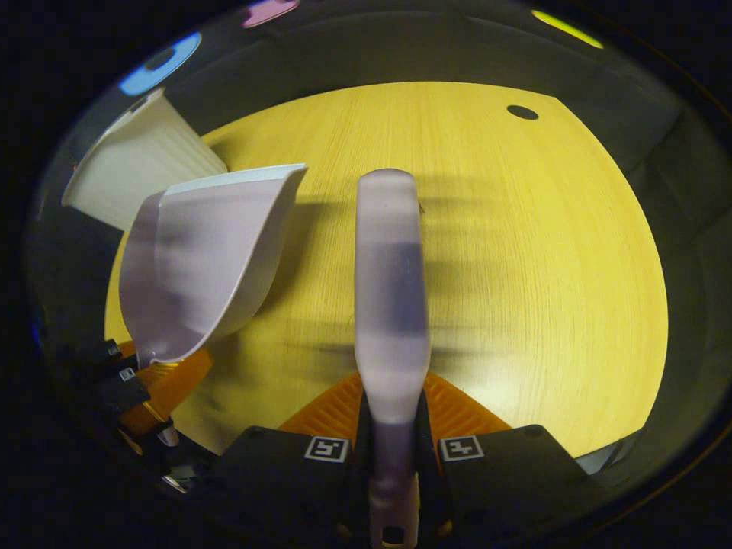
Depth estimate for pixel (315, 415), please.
about 8.7 centimeters
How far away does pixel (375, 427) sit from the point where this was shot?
about 8.9 centimeters
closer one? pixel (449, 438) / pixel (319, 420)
pixel (449, 438)
